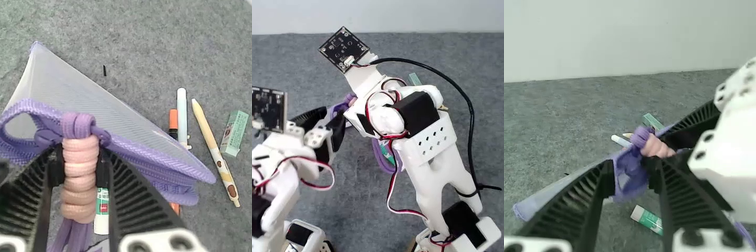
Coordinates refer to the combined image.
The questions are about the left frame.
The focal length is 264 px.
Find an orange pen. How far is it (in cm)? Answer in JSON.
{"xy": [173, 122], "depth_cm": 33.2}
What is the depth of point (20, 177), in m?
0.109
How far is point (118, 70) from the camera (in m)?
0.337
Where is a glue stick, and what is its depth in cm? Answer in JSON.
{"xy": [102, 205], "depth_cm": 30.5}
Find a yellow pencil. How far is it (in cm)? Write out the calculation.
Location: (214, 147)
Edge pixels: (193, 98), (239, 207)
Size in pixels = √((239 - 193)² + (207 - 98)²) = 118 px
Actual size ≈ 14.4 cm
Depth = focal length · actual size / size in pixels = 264 · 14.4 / 118 = 32.2 cm
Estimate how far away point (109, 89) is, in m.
0.331
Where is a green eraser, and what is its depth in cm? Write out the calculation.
Location: (234, 133)
Edge pixels: (227, 155), (240, 111)
Size in pixels = √((240 - 227)² + (155 - 111)²) = 46 px
Actual size ≈ 6.0 cm
Depth = focal length · actual size / size in pixels = 264 · 6.0 / 46 = 34.4 cm
